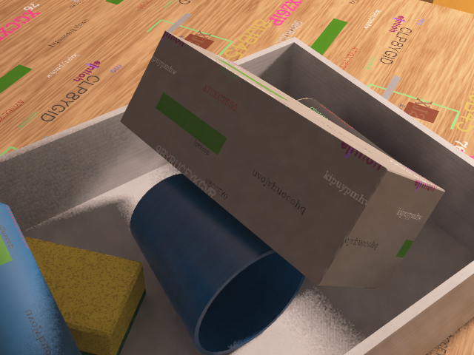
**Where along the depth axis is the box at (281, 166), counting from the camera in mm?**
approx. 372 mm

**From this vantage point, how far off is the cup at (206, 261) in mm?**
approx. 380 mm

**In this picture, how far from the camera is the spot at pixel (173, 129) in mm?**
approx. 431 mm

